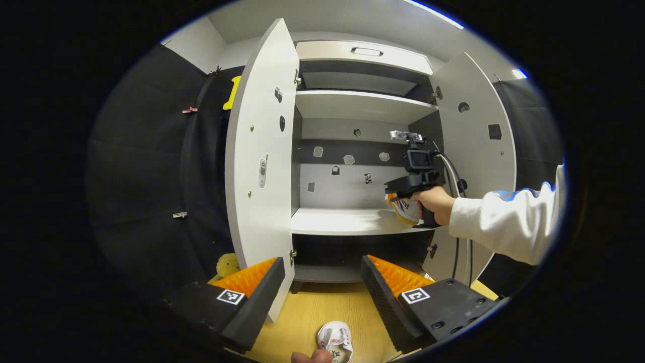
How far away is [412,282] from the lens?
3.31 inches

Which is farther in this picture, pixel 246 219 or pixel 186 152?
pixel 186 152

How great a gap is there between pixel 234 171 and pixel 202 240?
99.9 centimetres

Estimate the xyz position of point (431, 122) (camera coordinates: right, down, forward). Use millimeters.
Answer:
(395, -248, 449)

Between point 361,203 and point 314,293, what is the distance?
18.83 inches

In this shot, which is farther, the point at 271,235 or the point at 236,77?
the point at 236,77

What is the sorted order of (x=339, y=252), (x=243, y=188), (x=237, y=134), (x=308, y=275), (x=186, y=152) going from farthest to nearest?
(x=186, y=152) → (x=339, y=252) → (x=308, y=275) → (x=243, y=188) → (x=237, y=134)

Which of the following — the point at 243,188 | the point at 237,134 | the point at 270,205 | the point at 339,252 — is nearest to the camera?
the point at 237,134

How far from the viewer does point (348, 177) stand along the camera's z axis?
686 mm

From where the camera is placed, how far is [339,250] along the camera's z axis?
2.012 feet

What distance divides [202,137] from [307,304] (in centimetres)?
108.6

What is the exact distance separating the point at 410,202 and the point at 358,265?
1.059 ft

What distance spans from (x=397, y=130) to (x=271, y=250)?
734 millimetres

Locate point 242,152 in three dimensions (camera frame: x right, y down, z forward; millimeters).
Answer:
(-98, -42, 177)

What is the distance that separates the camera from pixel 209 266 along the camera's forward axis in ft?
2.484

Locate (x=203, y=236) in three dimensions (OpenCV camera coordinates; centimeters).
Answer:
(-75.5, 38.6, 76.6)

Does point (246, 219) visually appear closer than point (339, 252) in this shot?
Yes

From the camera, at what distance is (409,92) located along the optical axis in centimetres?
54.2

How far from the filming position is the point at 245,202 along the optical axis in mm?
190

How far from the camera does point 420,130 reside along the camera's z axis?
1.746 feet

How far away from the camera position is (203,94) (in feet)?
2.285

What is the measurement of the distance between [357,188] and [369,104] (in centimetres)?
39.6

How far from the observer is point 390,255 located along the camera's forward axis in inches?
21.52
